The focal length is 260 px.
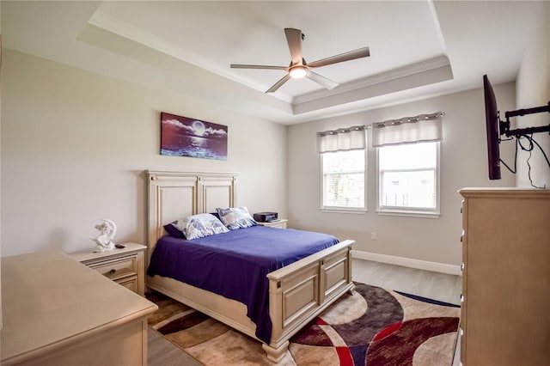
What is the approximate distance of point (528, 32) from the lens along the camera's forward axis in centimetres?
219

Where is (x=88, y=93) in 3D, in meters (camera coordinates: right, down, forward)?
(-1.96, -0.94, 2.78)

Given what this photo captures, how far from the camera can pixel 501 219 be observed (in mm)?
1443

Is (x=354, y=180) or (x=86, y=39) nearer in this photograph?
(x=86, y=39)

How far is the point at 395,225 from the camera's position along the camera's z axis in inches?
163

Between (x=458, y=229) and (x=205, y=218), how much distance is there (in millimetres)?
3379

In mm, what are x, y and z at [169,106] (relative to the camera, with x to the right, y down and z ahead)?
(-1381, -1009, 3471)

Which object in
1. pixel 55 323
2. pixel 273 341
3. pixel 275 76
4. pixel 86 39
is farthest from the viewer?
pixel 275 76

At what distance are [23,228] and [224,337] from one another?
2.04 m

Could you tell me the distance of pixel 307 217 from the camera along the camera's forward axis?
205 inches

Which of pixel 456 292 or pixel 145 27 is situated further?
pixel 456 292

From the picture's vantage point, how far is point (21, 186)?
236 centimetres

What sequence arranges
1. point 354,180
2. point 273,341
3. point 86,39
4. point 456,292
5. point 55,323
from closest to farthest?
point 55,323
point 273,341
point 86,39
point 456,292
point 354,180

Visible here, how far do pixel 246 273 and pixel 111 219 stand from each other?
178 cm

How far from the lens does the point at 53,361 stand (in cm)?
79

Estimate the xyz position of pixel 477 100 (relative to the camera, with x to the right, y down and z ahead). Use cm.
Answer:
(265, -108, 347)

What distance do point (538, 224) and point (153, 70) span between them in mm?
3359

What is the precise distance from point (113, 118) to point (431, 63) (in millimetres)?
3813

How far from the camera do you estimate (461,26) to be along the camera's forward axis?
83.6 inches

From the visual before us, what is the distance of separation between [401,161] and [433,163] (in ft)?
1.43

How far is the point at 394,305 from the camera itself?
109 inches

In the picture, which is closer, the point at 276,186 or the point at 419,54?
the point at 419,54

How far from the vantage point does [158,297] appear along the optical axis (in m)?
2.97
